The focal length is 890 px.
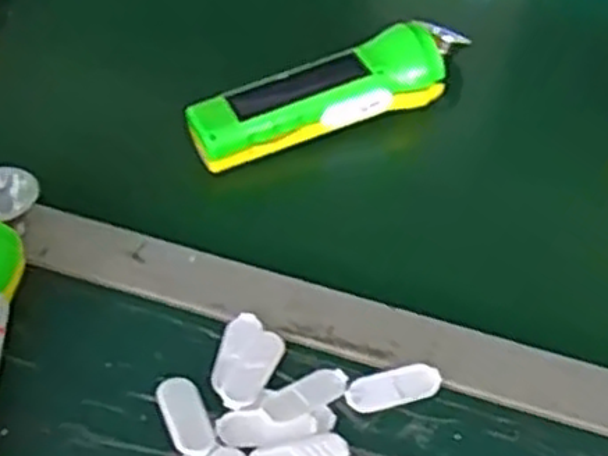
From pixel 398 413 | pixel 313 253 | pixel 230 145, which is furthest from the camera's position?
pixel 313 253

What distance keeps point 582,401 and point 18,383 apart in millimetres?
300

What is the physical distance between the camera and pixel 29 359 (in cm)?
49.0

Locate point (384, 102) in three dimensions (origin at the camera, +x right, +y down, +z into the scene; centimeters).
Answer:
(5.3, -8.2, 58.8)

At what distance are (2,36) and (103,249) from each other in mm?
261

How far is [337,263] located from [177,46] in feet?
0.82

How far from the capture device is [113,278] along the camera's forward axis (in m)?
0.52

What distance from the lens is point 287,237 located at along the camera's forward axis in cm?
63.5

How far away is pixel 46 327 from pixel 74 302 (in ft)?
0.07

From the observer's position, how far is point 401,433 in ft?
1.49

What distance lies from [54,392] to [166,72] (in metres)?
0.37

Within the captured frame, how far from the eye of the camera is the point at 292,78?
58.4cm

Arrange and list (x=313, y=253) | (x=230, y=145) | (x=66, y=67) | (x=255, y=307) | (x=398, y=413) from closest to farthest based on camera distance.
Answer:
(x=398, y=413), (x=255, y=307), (x=230, y=145), (x=313, y=253), (x=66, y=67)

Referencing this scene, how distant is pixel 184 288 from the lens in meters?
0.52

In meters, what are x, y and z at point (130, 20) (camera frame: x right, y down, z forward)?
(-0.143, -0.172, 0.757)

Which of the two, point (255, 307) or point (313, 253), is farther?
point (313, 253)

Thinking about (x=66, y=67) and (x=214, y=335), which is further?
(x=66, y=67)

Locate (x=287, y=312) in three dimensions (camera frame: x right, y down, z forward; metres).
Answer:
(-0.009, 0.047, 0.501)

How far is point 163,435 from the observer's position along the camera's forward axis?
0.45 metres

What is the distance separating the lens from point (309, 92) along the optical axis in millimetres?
579

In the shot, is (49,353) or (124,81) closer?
(49,353)

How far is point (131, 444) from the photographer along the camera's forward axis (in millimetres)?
451
